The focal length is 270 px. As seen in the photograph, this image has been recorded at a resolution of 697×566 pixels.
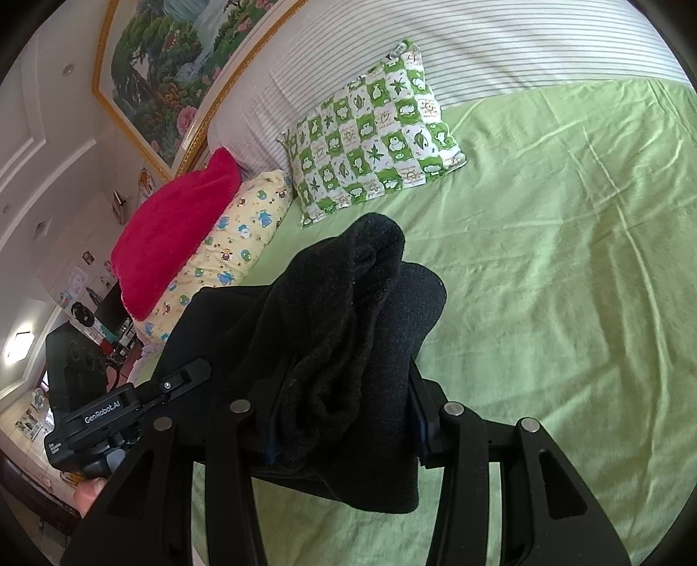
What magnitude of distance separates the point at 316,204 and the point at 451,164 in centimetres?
26.4

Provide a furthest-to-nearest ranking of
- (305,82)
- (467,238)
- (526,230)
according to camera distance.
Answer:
(305,82) > (467,238) > (526,230)

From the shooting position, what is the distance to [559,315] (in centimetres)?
15.2

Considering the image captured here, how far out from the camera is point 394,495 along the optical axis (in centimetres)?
7.3

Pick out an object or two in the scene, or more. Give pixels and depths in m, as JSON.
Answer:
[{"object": "pants", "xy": [348, 331], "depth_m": 0.099}, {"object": "red blanket", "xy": [174, 230], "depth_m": 0.505}, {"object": "sheet", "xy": [566, 269], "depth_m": 0.168}]

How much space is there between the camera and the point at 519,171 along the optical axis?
25.9cm

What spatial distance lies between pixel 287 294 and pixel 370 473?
8.1cm

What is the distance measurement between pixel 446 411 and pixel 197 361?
7.04 inches

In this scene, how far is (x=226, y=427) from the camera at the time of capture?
66 millimetres

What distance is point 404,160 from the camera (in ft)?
1.19

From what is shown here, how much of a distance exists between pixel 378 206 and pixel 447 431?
0.38 meters

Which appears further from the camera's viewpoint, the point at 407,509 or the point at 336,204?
the point at 336,204

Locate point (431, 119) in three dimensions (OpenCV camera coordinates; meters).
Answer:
(0.125, -0.245, 0.322)

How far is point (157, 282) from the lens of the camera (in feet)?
1.56

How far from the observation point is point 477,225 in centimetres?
26.3

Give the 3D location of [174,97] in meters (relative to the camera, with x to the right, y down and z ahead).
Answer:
(-0.727, -0.800, 0.735)

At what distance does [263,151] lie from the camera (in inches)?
22.79

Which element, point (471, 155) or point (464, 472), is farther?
point (471, 155)
